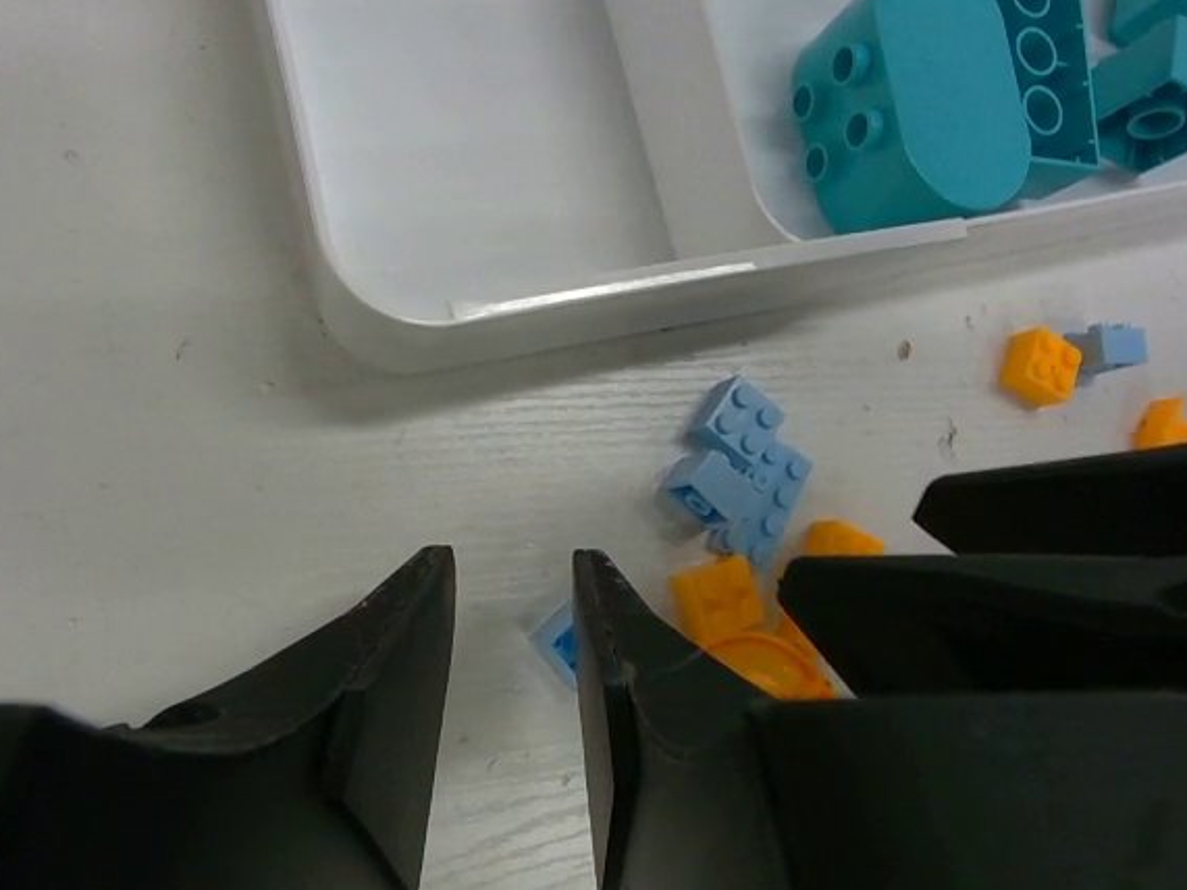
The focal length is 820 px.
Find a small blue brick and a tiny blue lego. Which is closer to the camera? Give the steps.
Small blue brick: at (739, 423), depth ≈ 19.3 cm
Tiny blue lego: at (1113, 346), depth ≈ 22.0 cm
Compare the depths: 19.3 < 22.0
Answer: small blue brick
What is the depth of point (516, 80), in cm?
19.2
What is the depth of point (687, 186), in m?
0.18
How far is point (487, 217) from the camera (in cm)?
18.7
